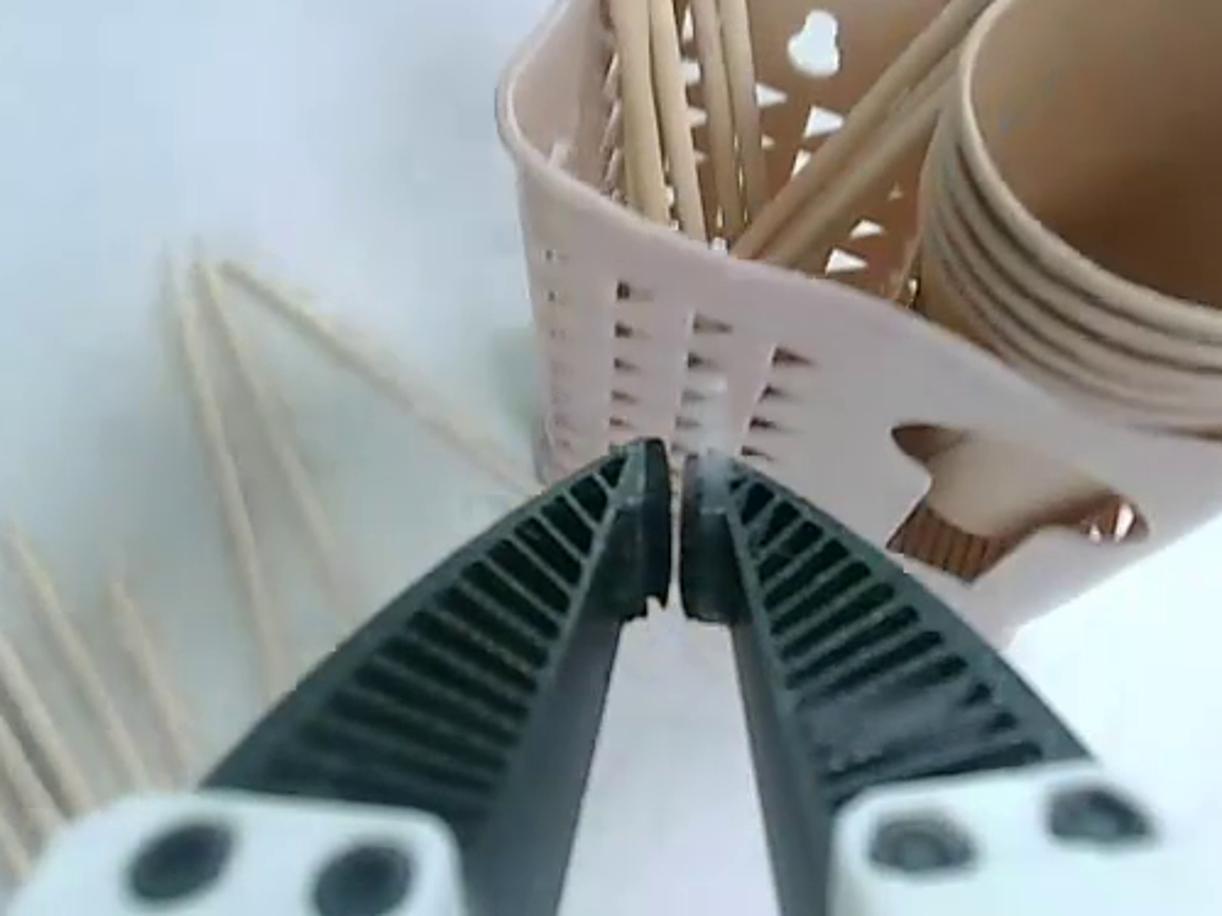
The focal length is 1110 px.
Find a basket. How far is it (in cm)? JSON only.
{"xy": [696, 349], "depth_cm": 21.6}
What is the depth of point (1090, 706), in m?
0.304
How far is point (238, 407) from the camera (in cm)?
32.7
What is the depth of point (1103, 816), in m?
0.077
